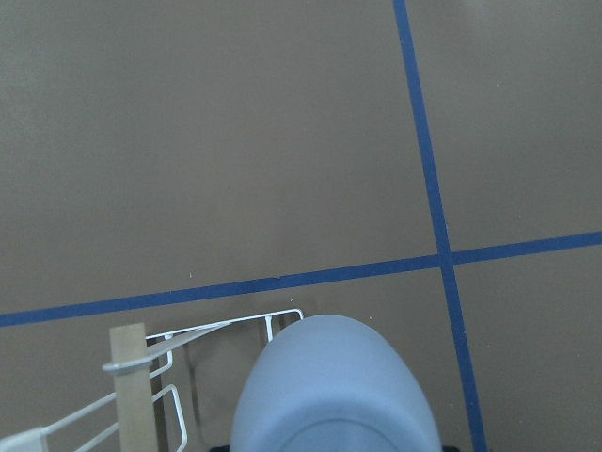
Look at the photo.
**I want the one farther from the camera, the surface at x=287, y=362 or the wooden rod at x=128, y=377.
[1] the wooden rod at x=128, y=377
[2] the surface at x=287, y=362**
1

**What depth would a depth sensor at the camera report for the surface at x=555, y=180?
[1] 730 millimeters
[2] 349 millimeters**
2

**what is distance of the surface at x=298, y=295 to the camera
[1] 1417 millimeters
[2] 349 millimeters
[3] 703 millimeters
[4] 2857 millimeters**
2

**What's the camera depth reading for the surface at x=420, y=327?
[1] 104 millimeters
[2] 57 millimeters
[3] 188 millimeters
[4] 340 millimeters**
4

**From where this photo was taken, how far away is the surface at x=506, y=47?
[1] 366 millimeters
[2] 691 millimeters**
1

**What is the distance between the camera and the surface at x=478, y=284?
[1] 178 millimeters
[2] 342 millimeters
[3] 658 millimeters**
2

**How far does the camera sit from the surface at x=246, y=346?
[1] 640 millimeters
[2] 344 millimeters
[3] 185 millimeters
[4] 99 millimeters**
2

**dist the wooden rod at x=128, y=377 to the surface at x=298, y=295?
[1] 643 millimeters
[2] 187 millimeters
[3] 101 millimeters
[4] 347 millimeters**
2

